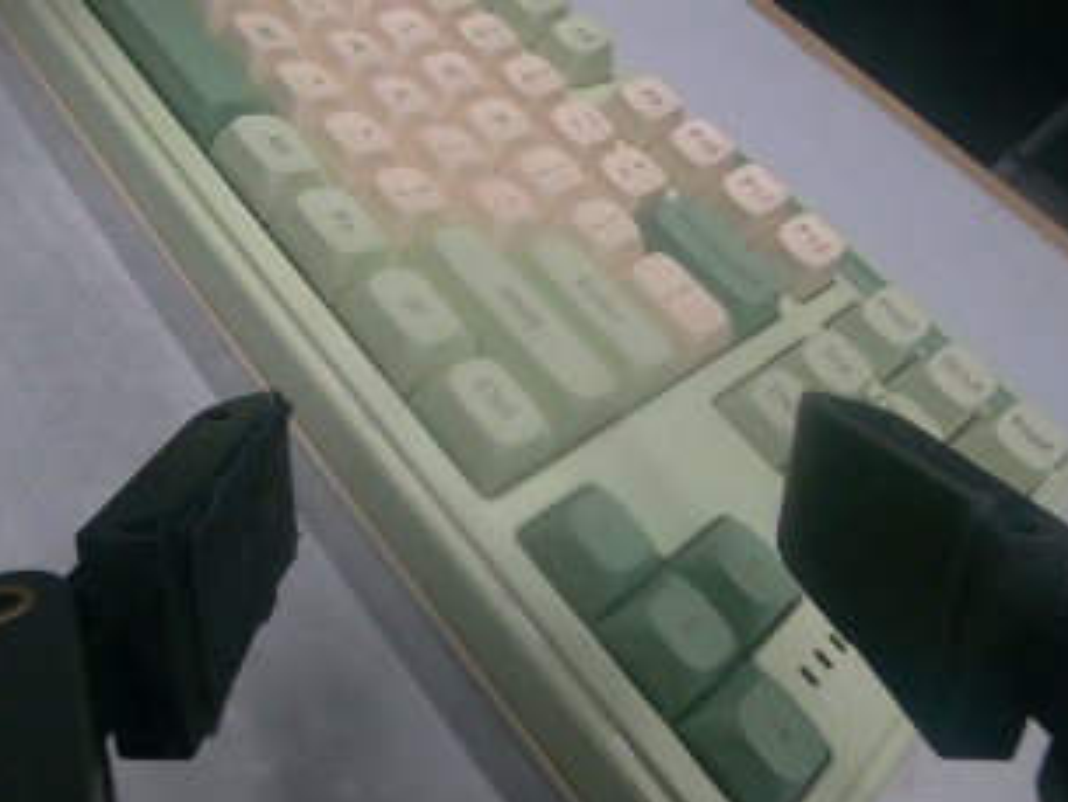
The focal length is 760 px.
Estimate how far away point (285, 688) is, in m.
0.120
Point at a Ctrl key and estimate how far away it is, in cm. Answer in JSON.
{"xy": [488, 425], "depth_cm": 12.8}
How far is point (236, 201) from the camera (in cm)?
14.9
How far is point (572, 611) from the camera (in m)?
0.121
